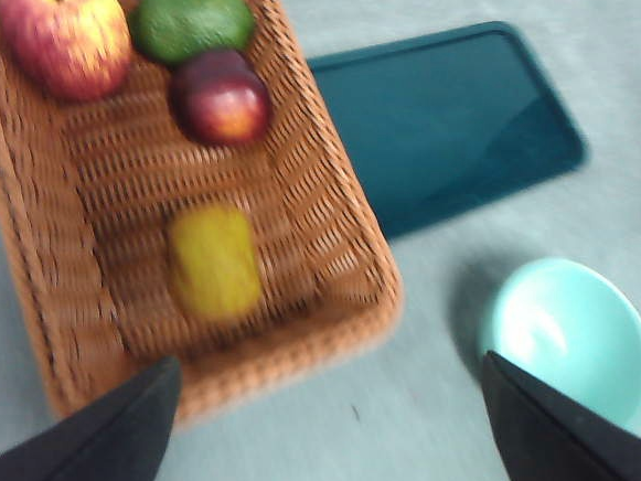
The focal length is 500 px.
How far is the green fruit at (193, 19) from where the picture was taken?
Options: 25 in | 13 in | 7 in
13 in
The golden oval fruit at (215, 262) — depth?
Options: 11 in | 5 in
11 in
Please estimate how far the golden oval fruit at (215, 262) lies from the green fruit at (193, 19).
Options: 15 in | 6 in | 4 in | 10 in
6 in
